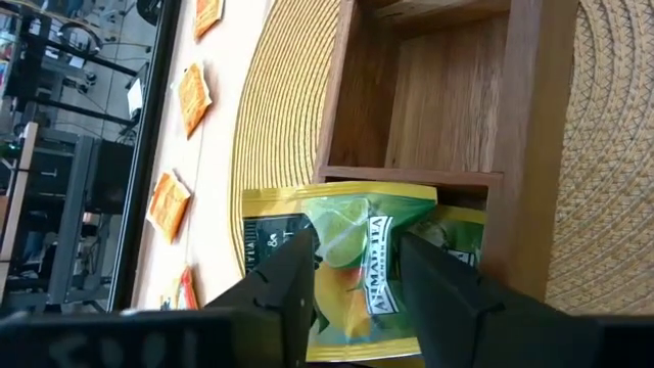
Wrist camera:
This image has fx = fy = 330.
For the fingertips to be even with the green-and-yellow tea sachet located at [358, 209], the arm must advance 11 mm.
